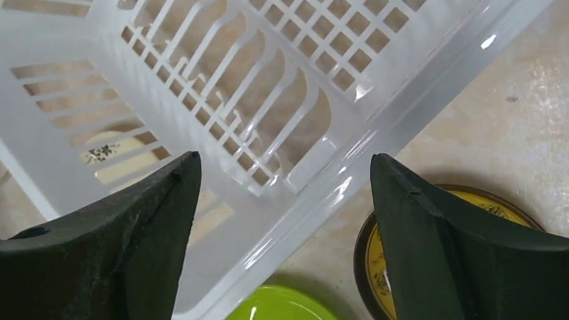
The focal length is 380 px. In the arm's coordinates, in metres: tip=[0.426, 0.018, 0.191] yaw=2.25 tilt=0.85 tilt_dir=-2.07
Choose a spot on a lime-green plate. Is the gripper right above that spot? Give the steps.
Lime-green plate: at (274, 310)
Spot straight below the gripper: (375, 109)
Error right in the picture ≈ -0.091 m
Error up in the picture ≈ -0.200 m
Picture right, in the arm's axes = (cos(yaw), sin(yaw)) = (cos(2.25), sin(2.25)) = (-0.628, 0.778)
Picture up, in the arm's axes = (-sin(yaw), cos(yaw)) = (-0.778, -0.628)
Move = error right × picture right + error up × picture up = -0.091 × (-0.628, 0.778) + (-0.200) × (-0.778, -0.628) = (0.213, 0.055) m
Goal = tip + move = (0.426, 0.018) + (0.213, 0.055) = (0.639, 0.073) m
Length of the move = √(0.213² + 0.055²) = 0.220 m
Lined up (within 0.02 m)? 0.220 ≥ 0.02, so no
